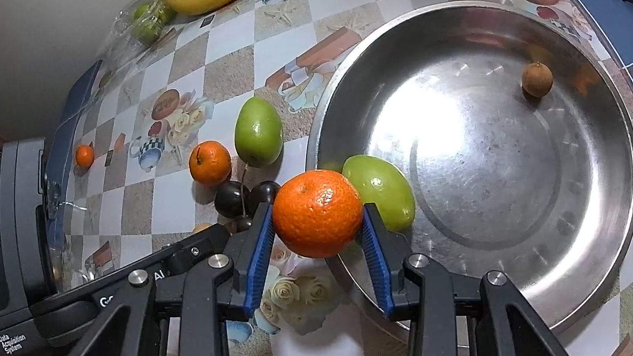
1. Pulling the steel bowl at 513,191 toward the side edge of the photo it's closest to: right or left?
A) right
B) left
A
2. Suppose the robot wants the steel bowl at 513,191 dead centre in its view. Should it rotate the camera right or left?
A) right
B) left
A
